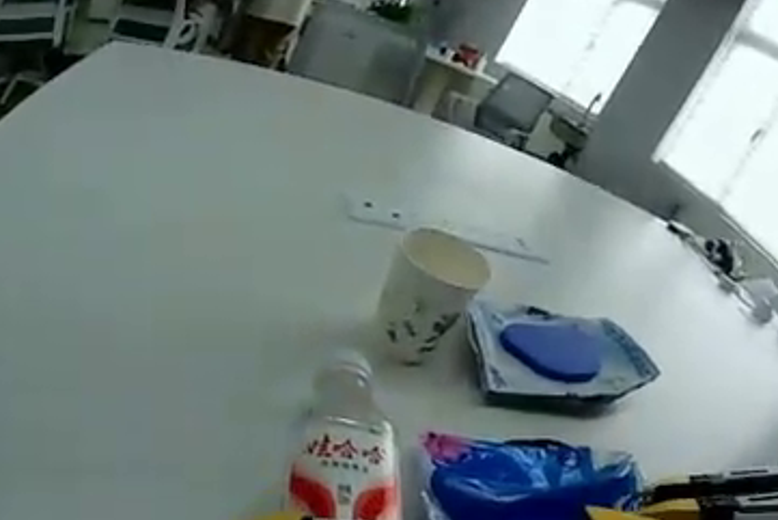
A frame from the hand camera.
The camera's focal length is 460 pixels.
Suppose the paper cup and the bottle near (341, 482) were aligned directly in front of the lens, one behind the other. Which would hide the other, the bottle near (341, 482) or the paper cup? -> the bottle
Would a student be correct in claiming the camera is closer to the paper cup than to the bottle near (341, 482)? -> no
